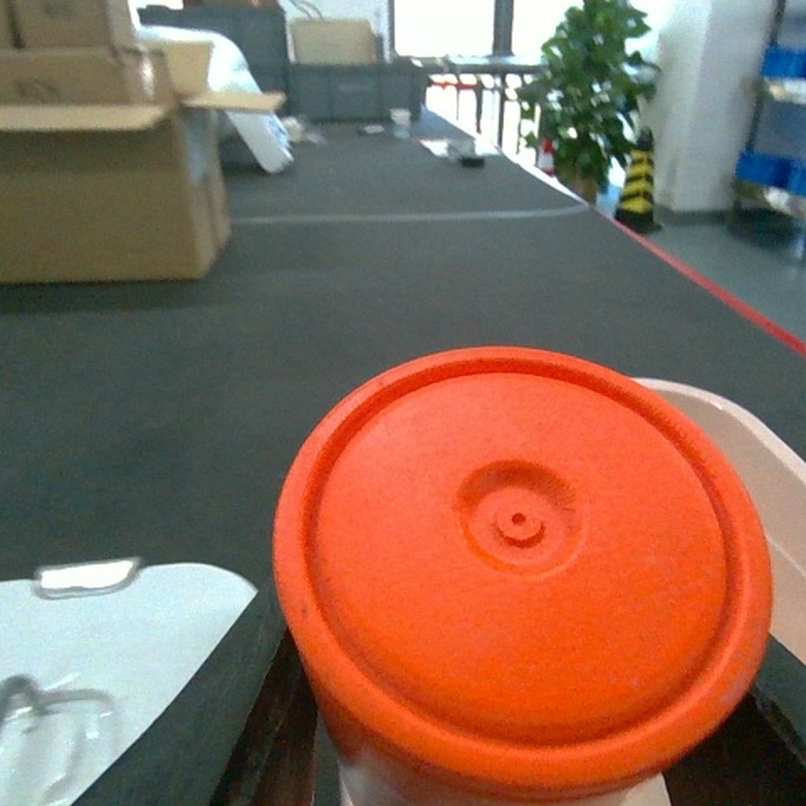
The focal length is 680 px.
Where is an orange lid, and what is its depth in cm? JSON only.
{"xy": [521, 563], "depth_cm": 6.4}
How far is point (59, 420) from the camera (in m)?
0.68
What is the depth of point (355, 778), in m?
0.07
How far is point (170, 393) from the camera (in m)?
0.73
